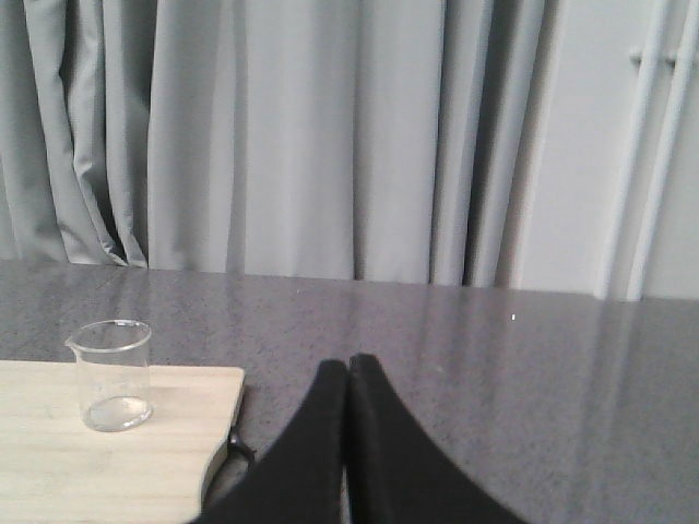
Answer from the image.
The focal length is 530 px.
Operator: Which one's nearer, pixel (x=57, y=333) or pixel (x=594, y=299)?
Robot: Pixel (x=57, y=333).
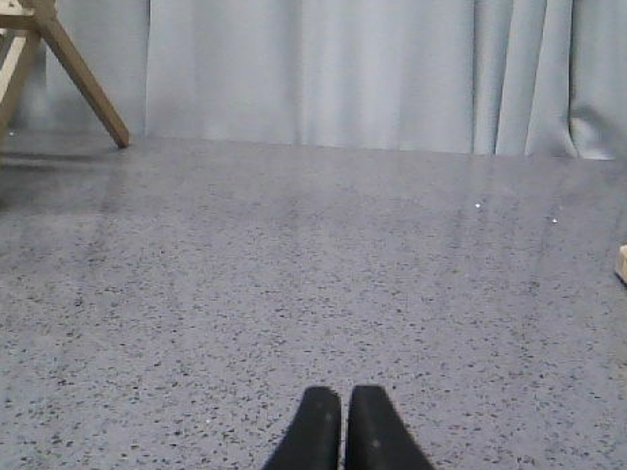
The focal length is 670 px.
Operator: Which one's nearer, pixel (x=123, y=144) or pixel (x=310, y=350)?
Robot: Pixel (x=310, y=350).
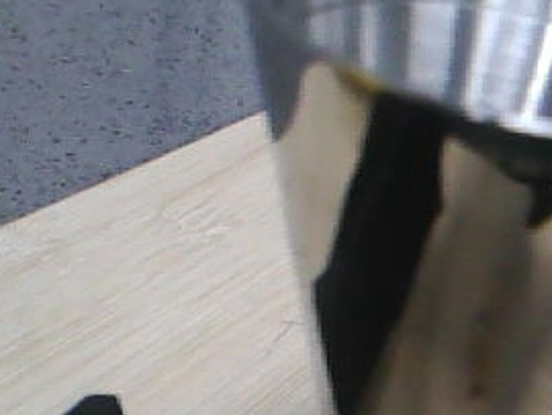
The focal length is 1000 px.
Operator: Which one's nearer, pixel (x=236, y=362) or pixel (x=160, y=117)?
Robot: Pixel (x=236, y=362).
